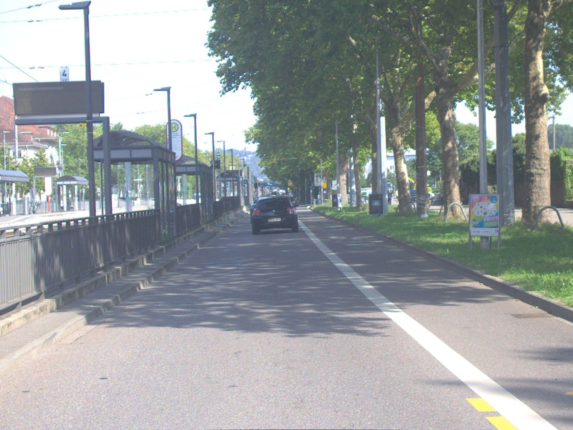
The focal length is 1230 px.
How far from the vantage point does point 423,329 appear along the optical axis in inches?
540

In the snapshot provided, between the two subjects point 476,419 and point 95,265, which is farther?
point 95,265

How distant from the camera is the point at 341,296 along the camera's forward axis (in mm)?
18351

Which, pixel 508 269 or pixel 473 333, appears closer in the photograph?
pixel 473 333

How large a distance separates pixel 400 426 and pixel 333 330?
5.41 metres

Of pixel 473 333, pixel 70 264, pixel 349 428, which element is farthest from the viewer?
pixel 70 264

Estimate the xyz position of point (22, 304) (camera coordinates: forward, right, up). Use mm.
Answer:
(13631, -2933, -987)

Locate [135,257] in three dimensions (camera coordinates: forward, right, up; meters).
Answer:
(23.84, -2.93, -0.82)

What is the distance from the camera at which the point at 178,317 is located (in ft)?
51.7

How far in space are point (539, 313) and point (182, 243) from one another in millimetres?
19457

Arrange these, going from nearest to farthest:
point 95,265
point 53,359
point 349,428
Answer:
point 349,428 → point 53,359 → point 95,265

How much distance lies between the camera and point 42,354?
11526 millimetres

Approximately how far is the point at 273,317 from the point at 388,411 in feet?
22.1

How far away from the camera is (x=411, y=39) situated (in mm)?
45901

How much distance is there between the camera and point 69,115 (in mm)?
23146

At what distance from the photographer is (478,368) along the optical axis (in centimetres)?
1057

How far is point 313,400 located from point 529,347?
3.67m

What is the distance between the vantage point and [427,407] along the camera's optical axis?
8752 mm

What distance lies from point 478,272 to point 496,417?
12.6 m

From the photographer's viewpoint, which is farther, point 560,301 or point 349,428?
point 560,301

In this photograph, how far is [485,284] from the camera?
765 inches

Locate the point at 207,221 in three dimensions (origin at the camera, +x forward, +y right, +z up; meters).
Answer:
(46.72, -3.01, -0.23)

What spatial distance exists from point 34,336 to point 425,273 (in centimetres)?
1080
